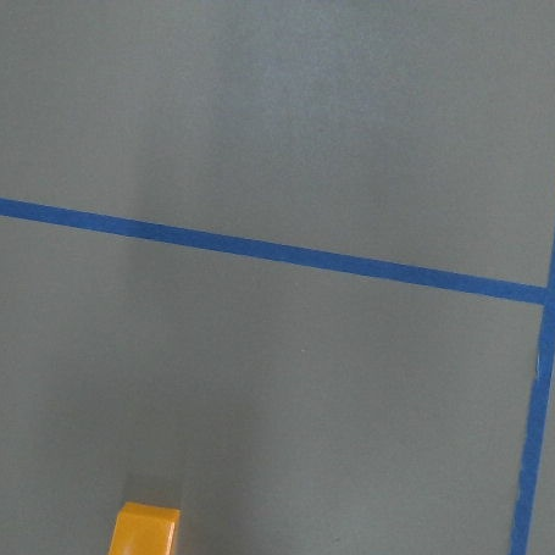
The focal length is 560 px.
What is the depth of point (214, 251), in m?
0.326
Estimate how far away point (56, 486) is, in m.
0.321
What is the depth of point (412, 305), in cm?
31.9
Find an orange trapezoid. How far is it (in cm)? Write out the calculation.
Pixel: (145, 545)
Endpoints: (111, 542), (173, 552)
Apparent span = √((173 - 111)² + (552 - 542)²) = 63 px
True span ≈ 3.2 cm
Distance from the camera = focal length · true span / apparent span = 560 · 3.2 / 63 = 28.4 cm
